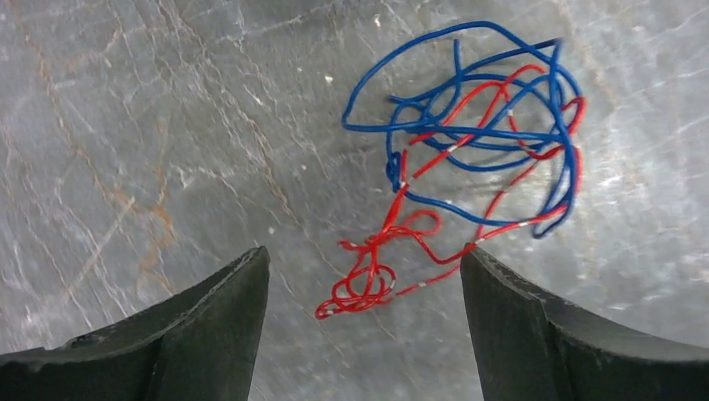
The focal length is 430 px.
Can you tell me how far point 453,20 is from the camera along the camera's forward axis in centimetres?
14.8

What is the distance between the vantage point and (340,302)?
179mm

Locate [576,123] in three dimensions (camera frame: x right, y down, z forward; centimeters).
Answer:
(8.0, -2.7, 15.1)

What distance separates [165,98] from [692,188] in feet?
0.654

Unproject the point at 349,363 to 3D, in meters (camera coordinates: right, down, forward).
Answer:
(-0.002, 0.070, 0.186)

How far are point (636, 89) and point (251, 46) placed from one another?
13.7cm

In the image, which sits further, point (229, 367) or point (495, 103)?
point (495, 103)

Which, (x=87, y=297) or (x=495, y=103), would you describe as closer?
(x=495, y=103)

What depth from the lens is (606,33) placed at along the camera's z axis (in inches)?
5.66

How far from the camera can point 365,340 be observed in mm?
182

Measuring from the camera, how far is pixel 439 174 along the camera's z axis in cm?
16.2

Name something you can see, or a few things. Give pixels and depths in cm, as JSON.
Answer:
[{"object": "desk", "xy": [89, 112], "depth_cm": 17.0}]

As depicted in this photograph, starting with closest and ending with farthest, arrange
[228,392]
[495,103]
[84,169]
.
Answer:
[228,392] → [495,103] → [84,169]

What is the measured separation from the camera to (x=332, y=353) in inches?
7.31

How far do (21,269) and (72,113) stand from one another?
0.247 ft

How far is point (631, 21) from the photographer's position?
0.466 feet

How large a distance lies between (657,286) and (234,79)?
18.1cm

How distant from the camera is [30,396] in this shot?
4.8 cm
